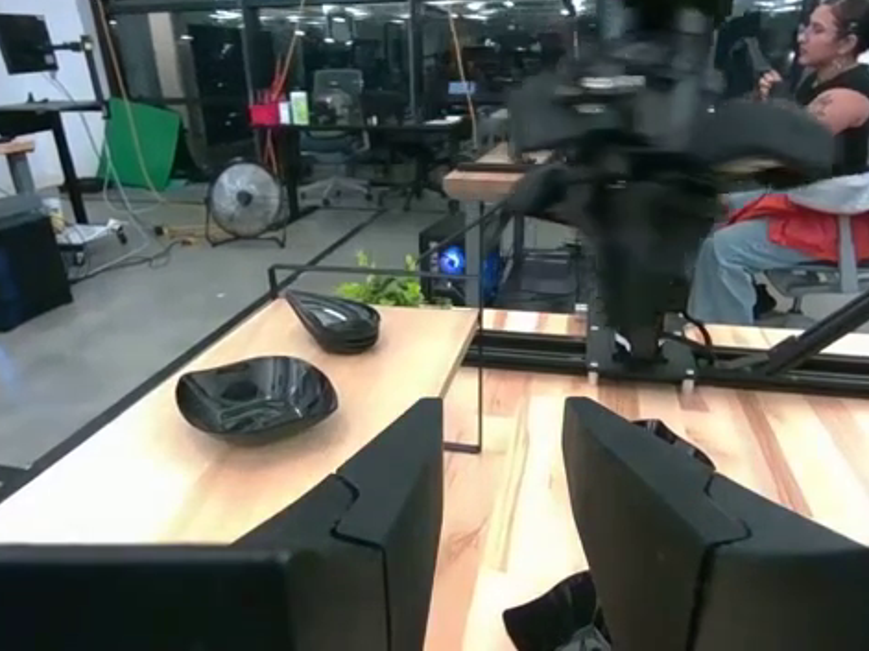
Quick check: width of the fan seen at (246, 211)?
A: 0.22m
B: 0.46m
B
Let me know the depth of the small green plant.
A: 0.59m
B: 1.26m
A
